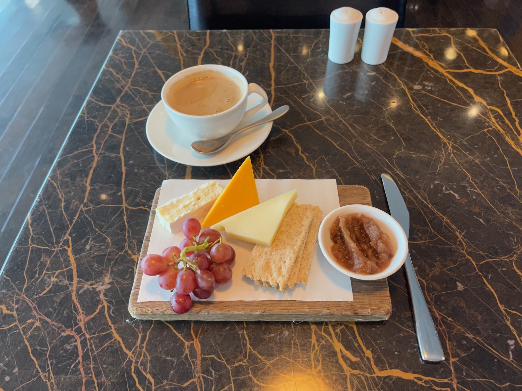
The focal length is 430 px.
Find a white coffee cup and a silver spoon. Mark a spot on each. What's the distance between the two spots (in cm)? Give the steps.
White coffee cup: at (216, 119), depth ~ 47.4 cm
Silver spoon: at (226, 139), depth ~ 50.5 cm
Difference across the image ~ 1.9 cm
Depth difference = 50.5 - 47.4 = 3.1 cm
Total distance = sqrt(difference across the image**2 + depth difference**2) = sqrt(1.9**2 + 3.1**2) = 3.6 cm
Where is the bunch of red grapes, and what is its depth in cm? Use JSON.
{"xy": [191, 265], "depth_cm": 37.9}
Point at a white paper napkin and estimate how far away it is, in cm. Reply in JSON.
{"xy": [241, 284], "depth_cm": 40.5}
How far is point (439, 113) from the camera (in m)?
0.554
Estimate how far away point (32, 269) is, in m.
0.431
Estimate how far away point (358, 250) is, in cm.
39.9
